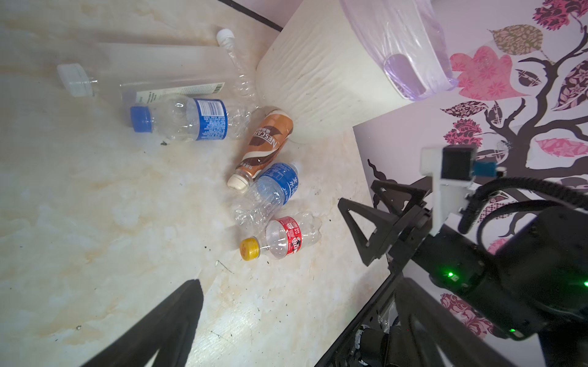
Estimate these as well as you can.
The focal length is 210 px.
**how much do we translate the arm in the plane perpendicular to the gripper's axis to target the blue-capped bottle @ (x=184, y=117)
[A] left by 151 millimeters; up by 27 millimeters
[B] left by 151 millimeters; down by 27 millimeters
[C] right by 151 millimeters; up by 27 millimeters
[D] right by 151 millimeters; down by 27 millimeters**
[A]

**How far must you still advance to be level with the blue-capped bottle @ (x=184, y=117)?
[A] 313 millimeters
[B] 439 millimeters
[C] 160 millimeters
[D] 224 millimeters**
[D]

